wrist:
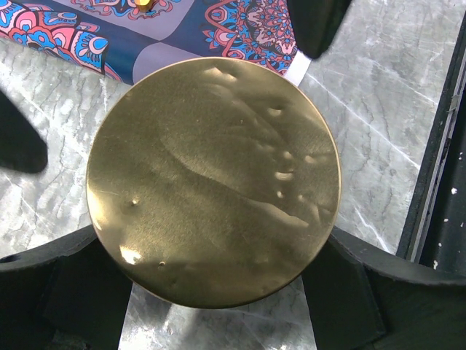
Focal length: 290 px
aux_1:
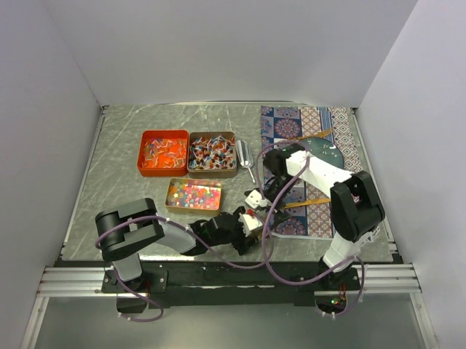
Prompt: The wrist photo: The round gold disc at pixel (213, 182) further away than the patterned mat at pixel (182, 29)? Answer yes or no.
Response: no

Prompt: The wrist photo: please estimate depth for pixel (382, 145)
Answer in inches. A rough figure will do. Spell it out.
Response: six inches

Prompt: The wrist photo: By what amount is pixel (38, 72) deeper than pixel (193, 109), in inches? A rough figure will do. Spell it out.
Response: three inches

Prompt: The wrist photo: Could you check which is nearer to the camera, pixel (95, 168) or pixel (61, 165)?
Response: pixel (95, 168)

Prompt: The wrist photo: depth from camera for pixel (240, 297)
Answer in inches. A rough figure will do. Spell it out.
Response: three inches

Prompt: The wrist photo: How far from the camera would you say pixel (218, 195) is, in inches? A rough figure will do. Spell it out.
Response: three inches

